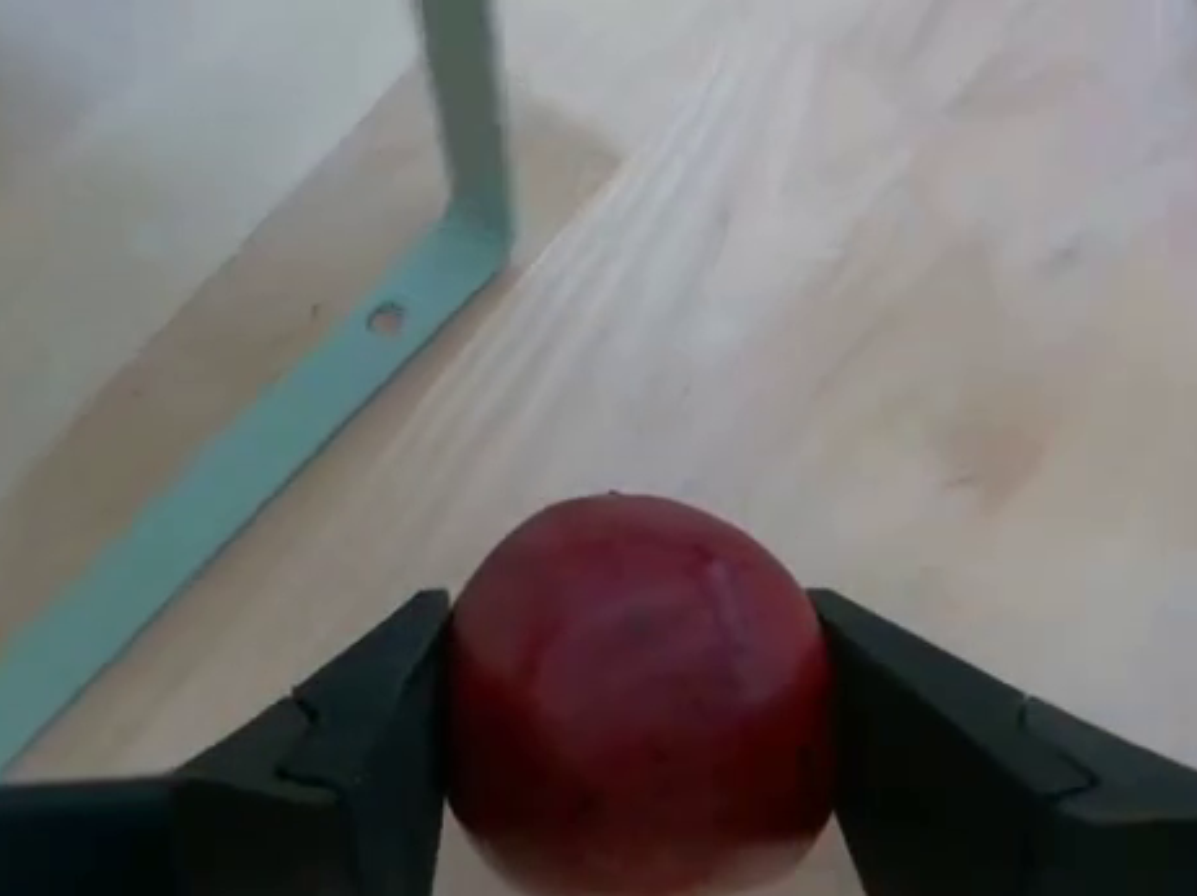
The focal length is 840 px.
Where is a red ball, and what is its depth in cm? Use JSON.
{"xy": [641, 726], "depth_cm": 8.3}
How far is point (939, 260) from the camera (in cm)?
15.3
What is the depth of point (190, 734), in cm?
12.7
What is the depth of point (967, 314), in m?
0.149
